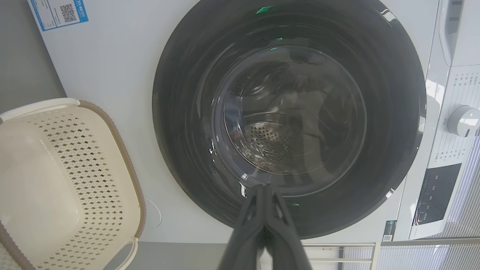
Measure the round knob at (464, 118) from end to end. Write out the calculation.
Physical size ~ 5.3 cm
Edges: (458, 135), (469, 106)
Size in pixels = sqrt((469 - 458)**2 + (135 - 106)**2) = 31 px
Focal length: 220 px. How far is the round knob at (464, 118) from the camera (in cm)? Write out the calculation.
Distance from the camera = focal length * physical size / size in pixels = 220 * 5.3 / 31 = 37.6 cm
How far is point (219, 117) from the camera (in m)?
0.417
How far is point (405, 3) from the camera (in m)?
0.300
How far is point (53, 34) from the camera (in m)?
0.371
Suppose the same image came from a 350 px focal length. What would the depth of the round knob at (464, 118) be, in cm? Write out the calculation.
Distance from the camera = focal length * physical size / size in pixels = 350 * 5.3 / 31 = 59.8 cm
